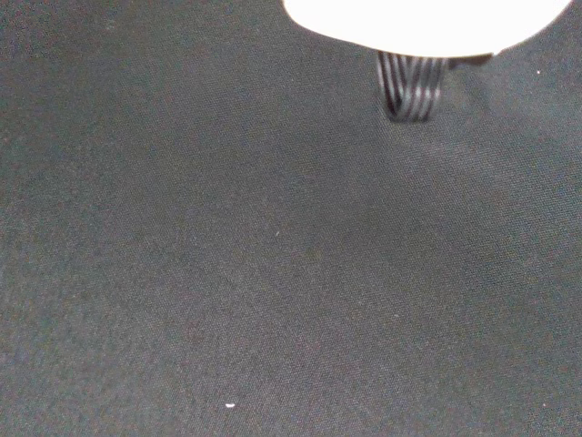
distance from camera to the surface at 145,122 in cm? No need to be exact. 21 cm
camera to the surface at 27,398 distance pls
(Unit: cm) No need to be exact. 21 cm
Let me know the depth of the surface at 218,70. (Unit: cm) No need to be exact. 21 cm
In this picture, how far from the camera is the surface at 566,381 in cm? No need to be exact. 21 cm
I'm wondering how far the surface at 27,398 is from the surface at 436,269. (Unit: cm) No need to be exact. 16 cm
